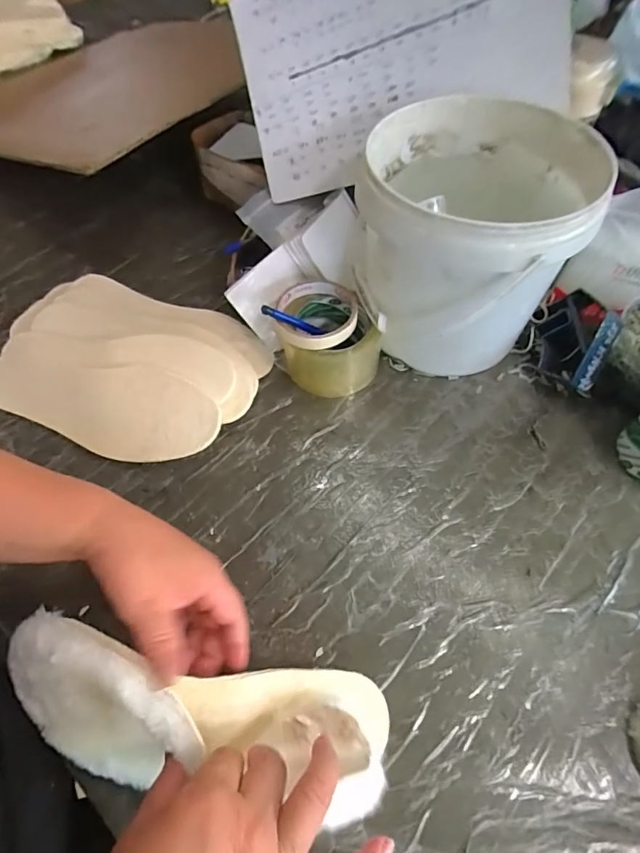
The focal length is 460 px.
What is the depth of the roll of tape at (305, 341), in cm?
46.9
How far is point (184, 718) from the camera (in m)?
0.267
